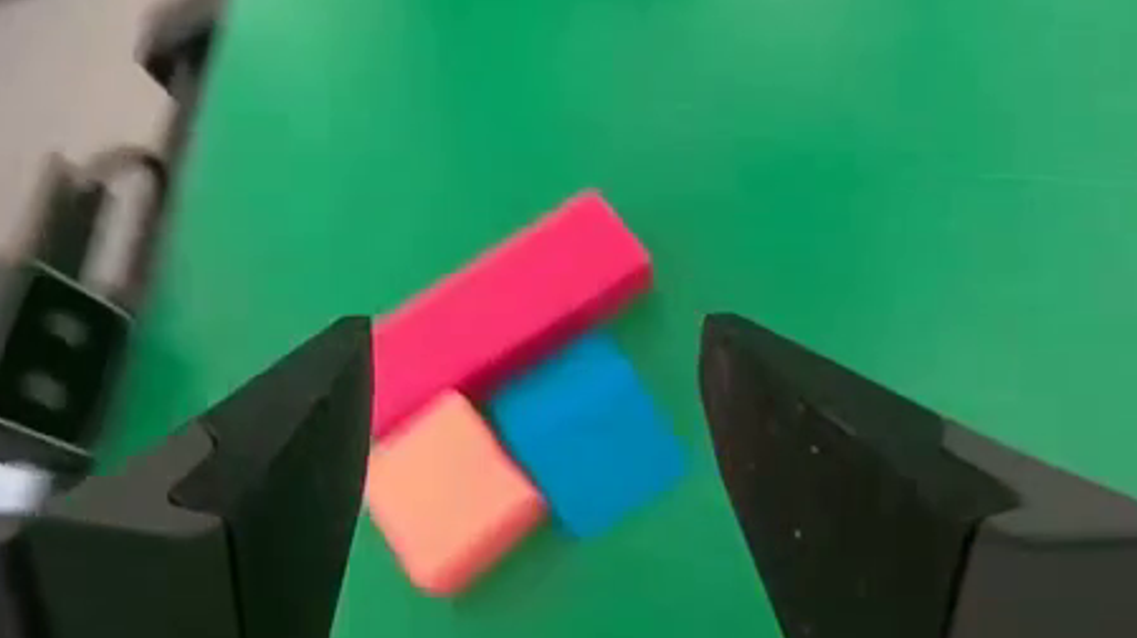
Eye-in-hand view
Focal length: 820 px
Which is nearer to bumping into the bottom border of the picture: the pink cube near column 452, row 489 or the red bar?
the pink cube
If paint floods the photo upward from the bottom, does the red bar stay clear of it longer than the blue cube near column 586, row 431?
yes
